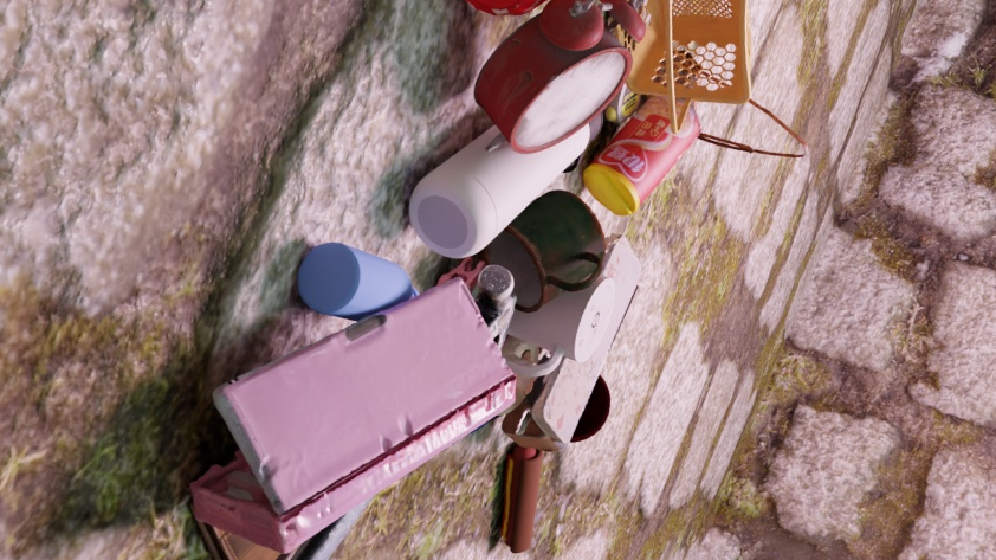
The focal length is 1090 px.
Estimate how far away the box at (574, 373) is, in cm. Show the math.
Edges: (619, 237), (530, 446)
Actual size across the line of sight ≈ 23.1 cm
Apparent size = √((619 - 530)² + (446 - 237)²) = 227 px
Depth = focal length · actual size / apparent size = 1090 · 23.1 / 227 = 110.9 cm
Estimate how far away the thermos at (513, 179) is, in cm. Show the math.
Edges: (443, 256), (600, 114)
Actual size across the line of sight ≈ 17.3 cm
Apparent size = √((600 - 443)² + (256 - 114)²) = 212 px
Depth = focal length · actual size / apparent size = 1090 · 17.3 / 212 = 88.9 cm
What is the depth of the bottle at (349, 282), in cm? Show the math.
Edges: (303, 255), (417, 295)
Actual size across the line of sight ≈ 8.4 cm
Apparent size = √((417 - 303)² + (295 - 255)²) = 121 px
Depth = focal length · actual size / apparent size = 1090 · 8.4 / 121 = 75.7 cm
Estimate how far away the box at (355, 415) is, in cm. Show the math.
Edges: (193, 505), (500, 349)
Actual size across the line of sight ≈ 22.8 cm
Apparent size = √((500 - 193)² + (505 - 349)²) = 344 px
Depth = focal length · actual size / apparent size = 1090 · 22.8 / 344 = 72.2 cm
